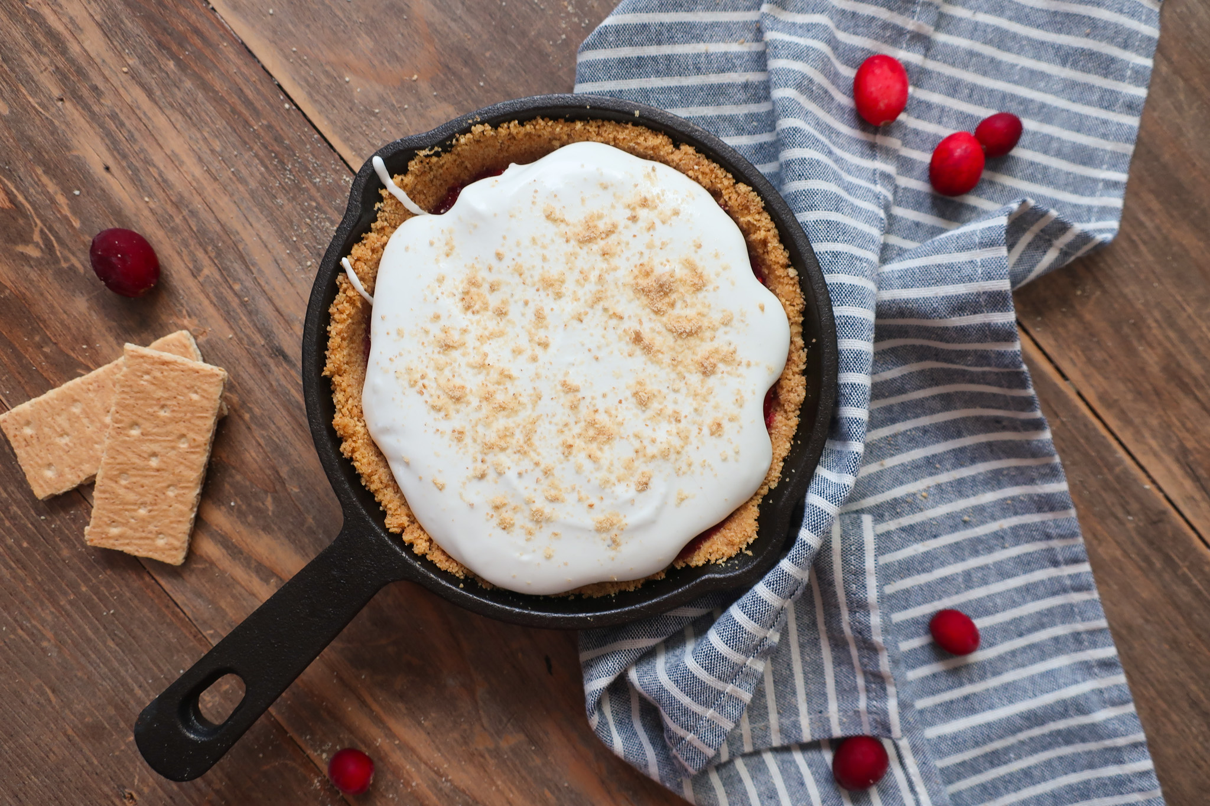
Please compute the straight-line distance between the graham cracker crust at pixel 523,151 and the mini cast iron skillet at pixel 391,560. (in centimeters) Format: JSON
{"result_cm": 13.0}
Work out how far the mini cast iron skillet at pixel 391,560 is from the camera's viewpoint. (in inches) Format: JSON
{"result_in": 10.6}
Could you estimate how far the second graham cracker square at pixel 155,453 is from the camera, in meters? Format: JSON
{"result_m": 0.308}
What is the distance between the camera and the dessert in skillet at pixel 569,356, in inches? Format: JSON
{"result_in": 10.7}
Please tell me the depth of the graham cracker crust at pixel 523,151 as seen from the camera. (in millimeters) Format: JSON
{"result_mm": 287}
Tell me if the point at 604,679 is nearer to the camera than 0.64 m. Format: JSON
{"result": true}
